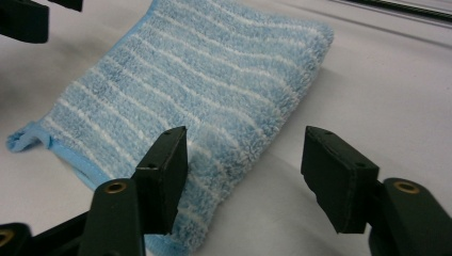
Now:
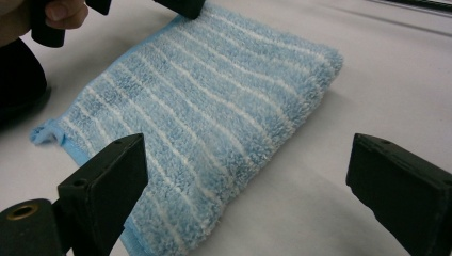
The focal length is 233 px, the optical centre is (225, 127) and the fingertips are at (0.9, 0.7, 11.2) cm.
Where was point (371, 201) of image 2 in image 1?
[315, 186]
